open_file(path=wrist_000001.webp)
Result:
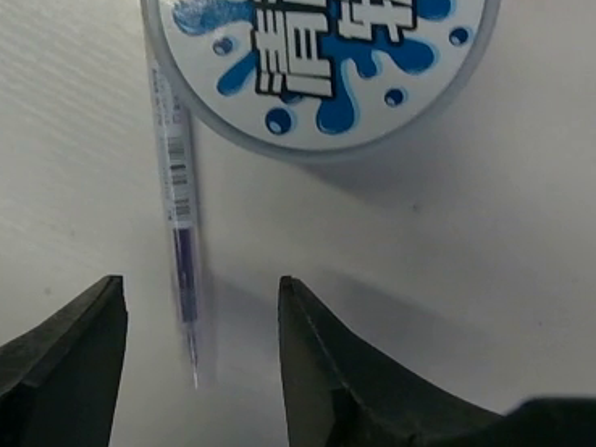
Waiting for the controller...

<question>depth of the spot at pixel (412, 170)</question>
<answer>about 19.1 cm</answer>
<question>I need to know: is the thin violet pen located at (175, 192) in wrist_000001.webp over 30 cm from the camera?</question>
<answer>no</answer>
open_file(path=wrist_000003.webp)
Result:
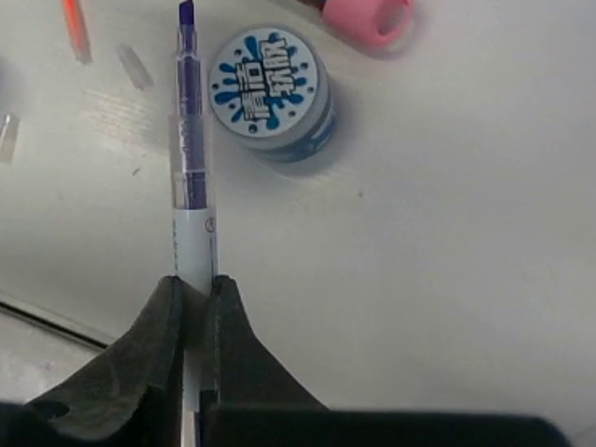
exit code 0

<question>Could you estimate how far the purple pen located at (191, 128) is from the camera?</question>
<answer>about 13.5 cm</answer>
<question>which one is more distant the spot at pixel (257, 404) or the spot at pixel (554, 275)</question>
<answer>the spot at pixel (554, 275)</answer>
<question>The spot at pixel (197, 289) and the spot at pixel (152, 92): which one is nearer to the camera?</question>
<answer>the spot at pixel (197, 289)</answer>
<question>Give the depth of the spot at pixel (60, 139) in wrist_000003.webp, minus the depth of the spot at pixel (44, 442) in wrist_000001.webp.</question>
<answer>33.9 cm</answer>
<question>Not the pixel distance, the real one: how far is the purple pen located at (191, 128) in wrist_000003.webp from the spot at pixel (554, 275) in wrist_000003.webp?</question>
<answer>about 28.7 cm</answer>
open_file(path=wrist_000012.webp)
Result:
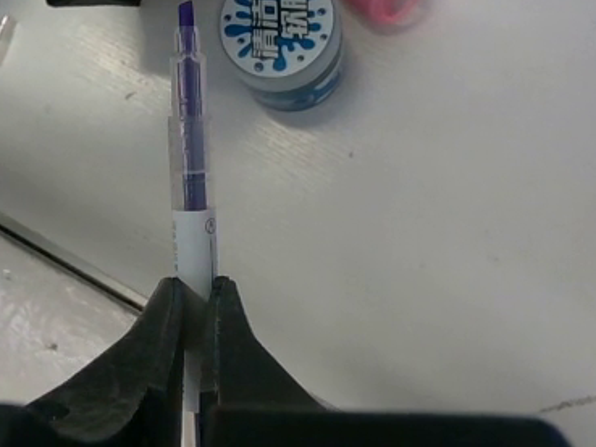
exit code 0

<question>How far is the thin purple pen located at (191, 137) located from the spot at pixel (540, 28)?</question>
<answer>about 30.2 cm</answer>
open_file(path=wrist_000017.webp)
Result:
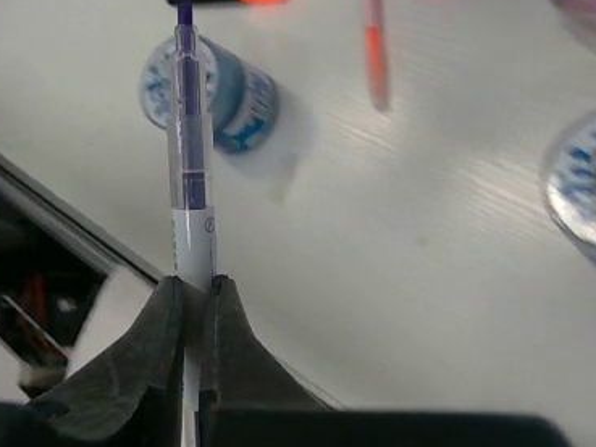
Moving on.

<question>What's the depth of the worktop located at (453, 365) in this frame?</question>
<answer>about 36.2 cm</answer>
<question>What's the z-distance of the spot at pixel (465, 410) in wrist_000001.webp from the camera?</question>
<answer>about 7.9 cm</answer>
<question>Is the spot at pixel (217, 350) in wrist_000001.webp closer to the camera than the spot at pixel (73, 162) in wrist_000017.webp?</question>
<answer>yes</answer>
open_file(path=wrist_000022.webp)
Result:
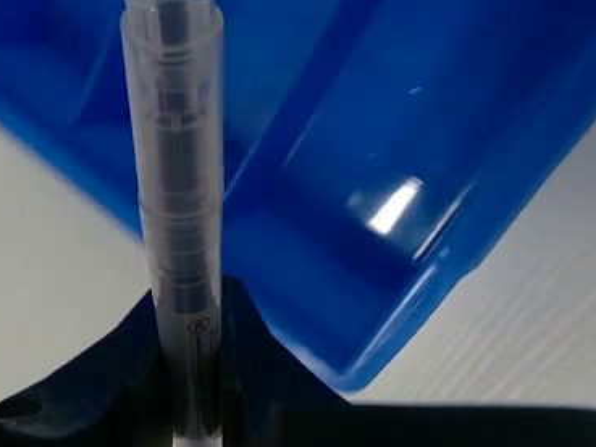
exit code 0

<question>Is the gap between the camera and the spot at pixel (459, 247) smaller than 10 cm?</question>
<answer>no</answer>
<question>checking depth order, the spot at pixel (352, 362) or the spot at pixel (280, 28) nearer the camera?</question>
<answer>the spot at pixel (352, 362)</answer>
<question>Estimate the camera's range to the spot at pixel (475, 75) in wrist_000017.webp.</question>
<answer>about 37.7 cm</answer>
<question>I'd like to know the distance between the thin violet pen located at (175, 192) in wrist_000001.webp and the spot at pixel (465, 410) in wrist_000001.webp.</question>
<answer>about 12.6 cm</answer>
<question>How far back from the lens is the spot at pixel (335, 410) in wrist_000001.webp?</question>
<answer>about 7.7 cm</answer>
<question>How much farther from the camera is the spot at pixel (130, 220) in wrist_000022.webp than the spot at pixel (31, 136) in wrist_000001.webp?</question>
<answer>7.7 cm</answer>
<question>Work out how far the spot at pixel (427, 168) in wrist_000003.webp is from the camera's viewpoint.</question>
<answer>about 38.0 cm</answer>
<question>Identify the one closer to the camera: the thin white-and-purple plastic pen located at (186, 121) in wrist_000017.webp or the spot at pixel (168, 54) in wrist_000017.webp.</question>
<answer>the thin white-and-purple plastic pen located at (186, 121) in wrist_000017.webp</answer>
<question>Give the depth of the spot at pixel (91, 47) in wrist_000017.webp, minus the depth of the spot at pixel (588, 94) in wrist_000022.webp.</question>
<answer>34.2 cm</answer>
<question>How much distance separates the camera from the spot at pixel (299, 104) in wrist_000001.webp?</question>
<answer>about 11.6 cm</answer>
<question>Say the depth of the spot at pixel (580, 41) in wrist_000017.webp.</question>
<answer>about 35.3 cm</answer>
